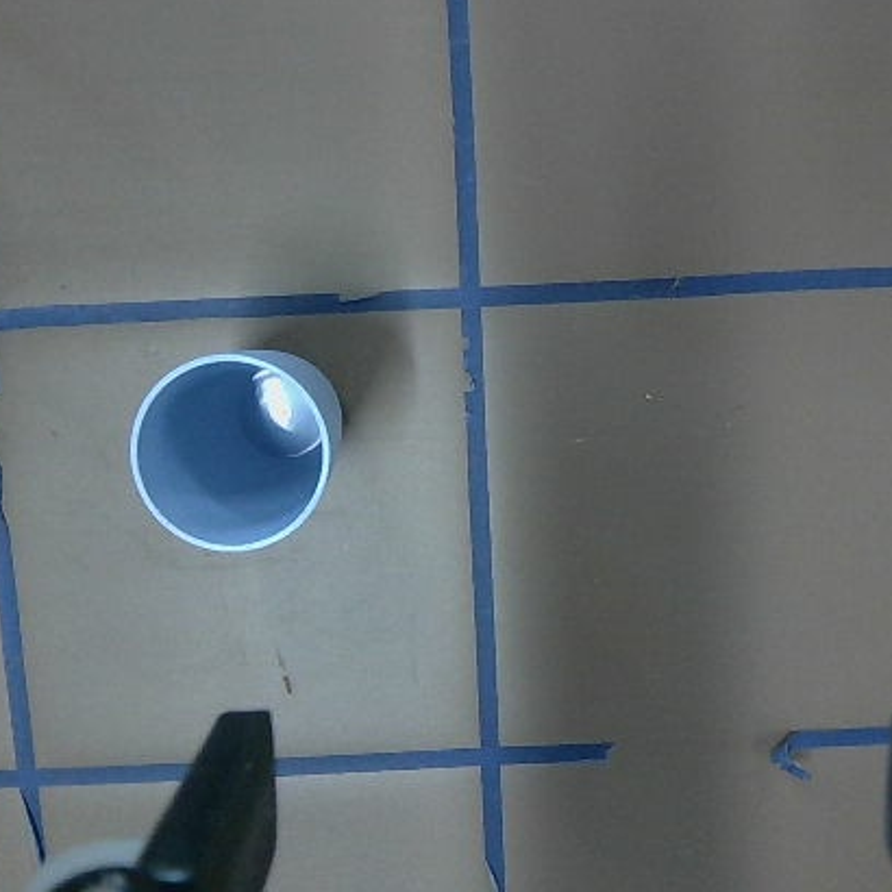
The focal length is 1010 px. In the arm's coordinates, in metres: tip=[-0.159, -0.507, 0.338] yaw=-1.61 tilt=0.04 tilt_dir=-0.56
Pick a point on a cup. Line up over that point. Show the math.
Cup: pixel (236, 434)
Spot straight below the gripper: (513, 433)
Offset right in the image ≈ -0.136 m
Offset up in the image ≈ 0.004 m
Image right, in the arm's axes = (cos(yaw), sin(yaw)) = (cos(-1.61), sin(-1.61)) = (-0.039, -0.999)
Image up, in the arm's axes = (-sin(yaw), cos(yaw)) = (0.999, -0.039)
Move = offset right × image right + offset up × image up = -0.136 × (-0.039, -0.999) + 0.004 × (0.999, -0.039) = (0.009, 0.136) m
Target = tip + move = (-0.159, -0.507) + (0.009, 0.136) = (-0.150, -0.371) m
Distance to move = √(0.009² + 0.136²) = 0.136 m
Lined up already (within 0.02 m)? 0.136 ≥ 0.02, so no
